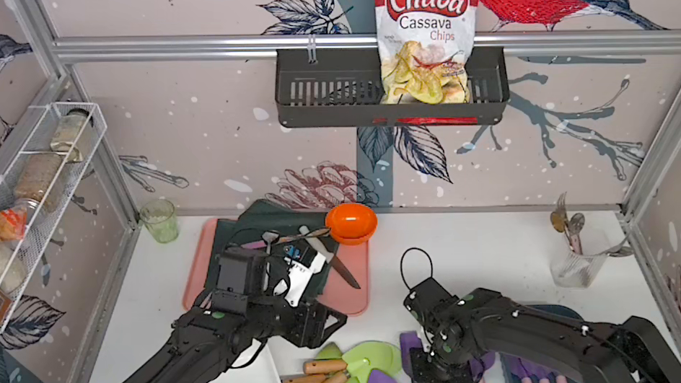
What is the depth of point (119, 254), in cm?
121.7
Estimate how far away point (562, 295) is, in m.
1.08
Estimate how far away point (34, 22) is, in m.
0.89
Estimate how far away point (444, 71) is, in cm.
88.0
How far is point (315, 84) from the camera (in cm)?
96.3
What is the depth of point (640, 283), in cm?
110.3
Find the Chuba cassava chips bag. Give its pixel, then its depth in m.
(424, 8), 0.833 m
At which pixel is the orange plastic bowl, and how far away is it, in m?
(348, 222), 1.150 m
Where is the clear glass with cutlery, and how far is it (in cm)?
(572, 268), 105.3 cm
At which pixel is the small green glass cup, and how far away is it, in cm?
(159, 214), 118.0 cm
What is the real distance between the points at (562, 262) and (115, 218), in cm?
100.5
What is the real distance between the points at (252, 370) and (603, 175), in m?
0.94
